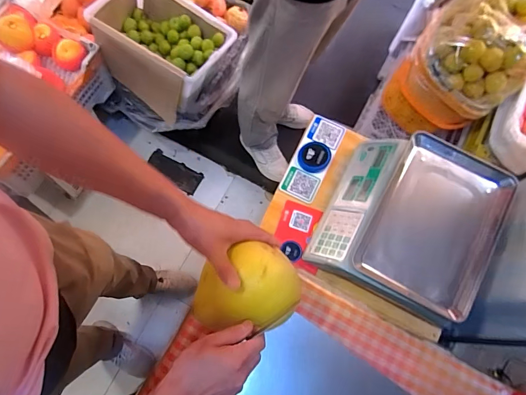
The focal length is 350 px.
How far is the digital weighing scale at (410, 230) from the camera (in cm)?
74.8
